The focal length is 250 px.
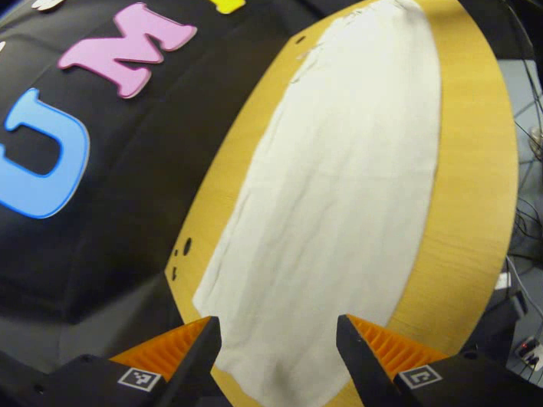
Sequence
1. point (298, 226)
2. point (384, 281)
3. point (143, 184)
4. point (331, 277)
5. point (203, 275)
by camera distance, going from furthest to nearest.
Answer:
point (143, 184)
point (203, 275)
point (298, 226)
point (331, 277)
point (384, 281)

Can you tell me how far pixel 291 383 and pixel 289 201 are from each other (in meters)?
0.245

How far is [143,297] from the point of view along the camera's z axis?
65.2cm

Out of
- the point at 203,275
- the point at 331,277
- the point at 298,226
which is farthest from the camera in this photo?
the point at 203,275

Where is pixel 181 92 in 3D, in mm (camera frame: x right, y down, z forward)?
(-261, -366, 611)

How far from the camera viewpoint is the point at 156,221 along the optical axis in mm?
677

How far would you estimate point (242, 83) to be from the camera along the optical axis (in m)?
0.751

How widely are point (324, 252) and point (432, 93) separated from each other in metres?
0.223

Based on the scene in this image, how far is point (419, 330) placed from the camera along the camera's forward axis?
124mm

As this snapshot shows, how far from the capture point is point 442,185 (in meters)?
0.159

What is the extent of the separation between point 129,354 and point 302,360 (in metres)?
0.165

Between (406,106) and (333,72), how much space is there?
0.786 ft

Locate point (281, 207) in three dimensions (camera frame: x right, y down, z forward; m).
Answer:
(0.013, 0.006, 0.330)

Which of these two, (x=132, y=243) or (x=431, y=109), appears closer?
(x=431, y=109)

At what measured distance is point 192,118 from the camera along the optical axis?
66.8 cm

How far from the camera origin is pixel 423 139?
7.41 inches

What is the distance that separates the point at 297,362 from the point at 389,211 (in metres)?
0.180

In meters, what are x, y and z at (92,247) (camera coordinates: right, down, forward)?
(-0.488, 0.130, 0.529)

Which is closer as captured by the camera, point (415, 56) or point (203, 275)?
point (415, 56)

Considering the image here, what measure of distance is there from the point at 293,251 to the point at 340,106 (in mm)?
241

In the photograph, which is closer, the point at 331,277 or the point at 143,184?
the point at 331,277

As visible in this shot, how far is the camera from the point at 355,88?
312 millimetres

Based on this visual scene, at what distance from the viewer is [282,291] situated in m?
0.253
